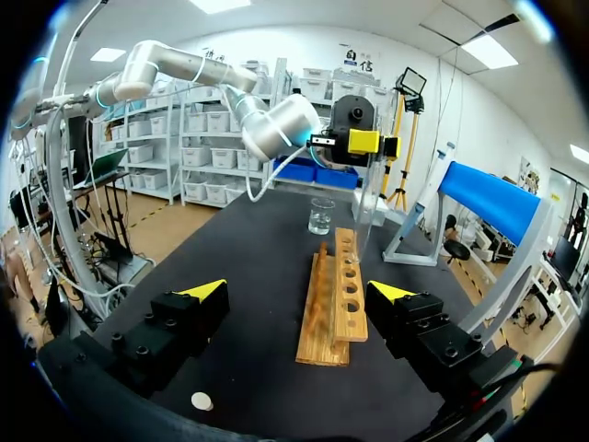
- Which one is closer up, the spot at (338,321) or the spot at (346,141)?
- the spot at (338,321)
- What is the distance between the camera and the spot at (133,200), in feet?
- approx. 7.3 ft
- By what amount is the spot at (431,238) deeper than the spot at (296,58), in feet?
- approx. 1.0 ft
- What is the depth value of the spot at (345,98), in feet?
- approx. 0.8 ft
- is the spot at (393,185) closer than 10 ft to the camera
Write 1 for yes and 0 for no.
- 1
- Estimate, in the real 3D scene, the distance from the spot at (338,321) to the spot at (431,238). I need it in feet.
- approx. 8.7 ft
